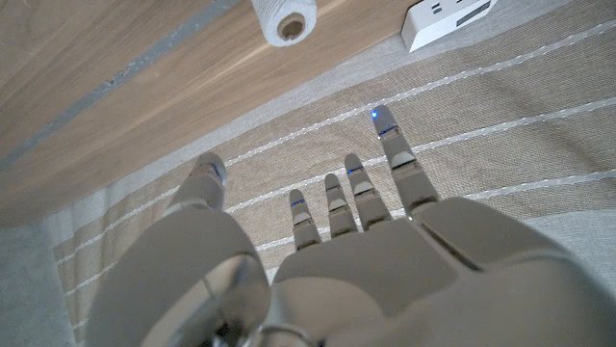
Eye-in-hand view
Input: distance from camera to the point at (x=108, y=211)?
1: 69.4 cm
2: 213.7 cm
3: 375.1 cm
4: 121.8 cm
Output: 1
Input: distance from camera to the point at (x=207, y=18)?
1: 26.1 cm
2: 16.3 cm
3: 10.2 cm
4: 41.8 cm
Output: 1
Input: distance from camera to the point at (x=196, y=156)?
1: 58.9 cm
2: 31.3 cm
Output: 1
